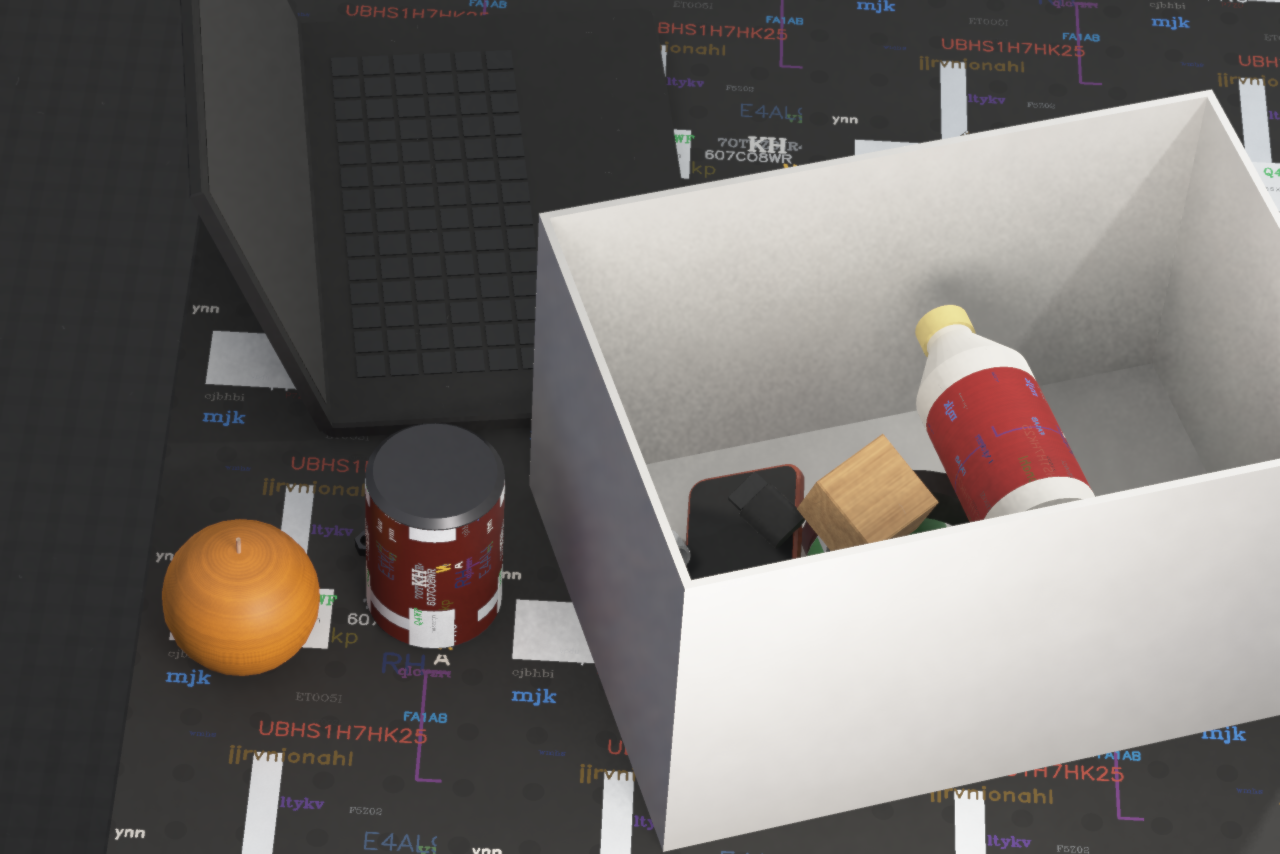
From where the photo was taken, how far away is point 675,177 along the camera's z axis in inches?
95.62

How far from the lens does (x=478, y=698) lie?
7.154 ft

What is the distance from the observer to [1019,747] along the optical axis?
2.145m

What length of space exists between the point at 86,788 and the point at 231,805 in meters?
1.151

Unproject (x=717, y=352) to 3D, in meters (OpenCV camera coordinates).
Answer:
(0.043, -0.041, 2.235)

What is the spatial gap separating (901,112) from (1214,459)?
336 millimetres

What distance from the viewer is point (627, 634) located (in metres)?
2.102

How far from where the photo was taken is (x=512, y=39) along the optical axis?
250.1cm

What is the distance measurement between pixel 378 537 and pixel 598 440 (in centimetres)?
14.5

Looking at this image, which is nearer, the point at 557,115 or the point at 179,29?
the point at 557,115

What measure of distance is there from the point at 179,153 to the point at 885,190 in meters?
1.652

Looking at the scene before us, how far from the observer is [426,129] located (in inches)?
96.26

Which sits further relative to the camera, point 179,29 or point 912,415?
point 179,29

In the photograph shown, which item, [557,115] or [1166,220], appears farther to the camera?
[557,115]

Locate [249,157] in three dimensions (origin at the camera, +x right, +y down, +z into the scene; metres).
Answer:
(-0.218, -0.151, 2.262)

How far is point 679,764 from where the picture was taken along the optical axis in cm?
206.4

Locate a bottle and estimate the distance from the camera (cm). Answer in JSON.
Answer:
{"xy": [991, 422], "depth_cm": 210.4}

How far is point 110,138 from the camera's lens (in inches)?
147.00
